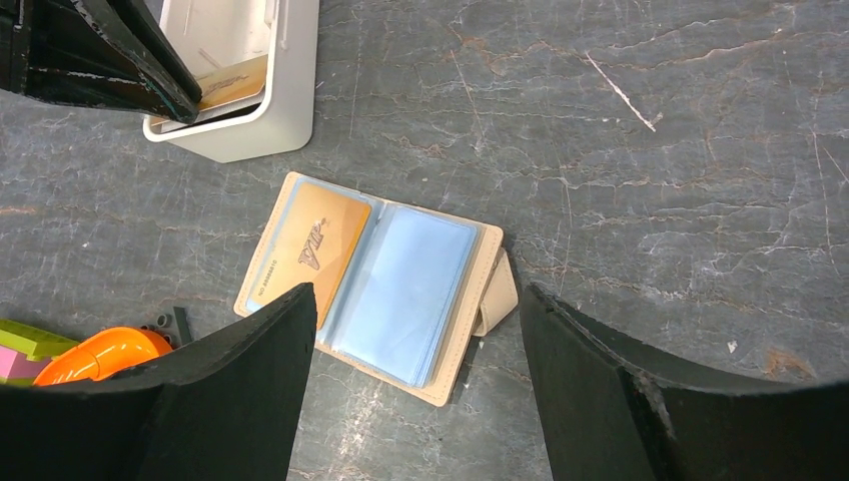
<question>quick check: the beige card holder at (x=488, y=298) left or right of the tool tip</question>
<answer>right</answer>
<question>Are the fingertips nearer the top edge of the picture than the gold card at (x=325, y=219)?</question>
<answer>no</answer>
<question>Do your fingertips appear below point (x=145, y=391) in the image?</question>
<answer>no</answer>
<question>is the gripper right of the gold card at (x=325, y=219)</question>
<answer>yes</answer>
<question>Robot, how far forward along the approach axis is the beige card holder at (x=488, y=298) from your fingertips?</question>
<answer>1.7 inches</answer>
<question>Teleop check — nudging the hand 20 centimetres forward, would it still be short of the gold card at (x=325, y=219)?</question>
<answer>no</answer>
